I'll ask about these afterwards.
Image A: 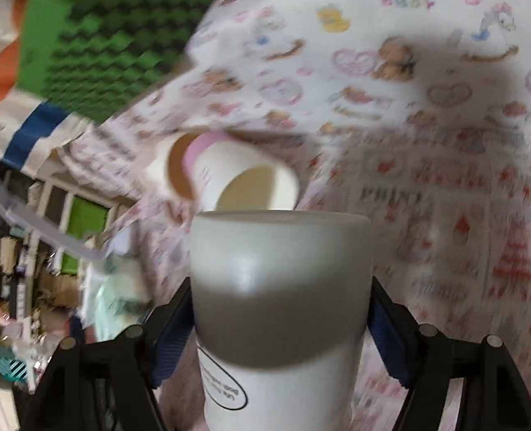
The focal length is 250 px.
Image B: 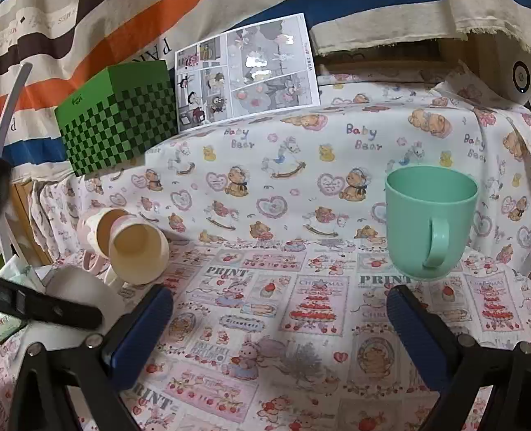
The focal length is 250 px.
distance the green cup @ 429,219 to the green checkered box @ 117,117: 35.5 centimeters
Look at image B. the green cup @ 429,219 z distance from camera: 16.3 centimeters
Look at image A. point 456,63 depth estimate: 9.6 centimeters
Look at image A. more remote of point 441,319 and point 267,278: Point 441,319
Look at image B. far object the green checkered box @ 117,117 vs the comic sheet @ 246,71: The comic sheet
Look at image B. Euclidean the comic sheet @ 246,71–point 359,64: 16.6 centimeters
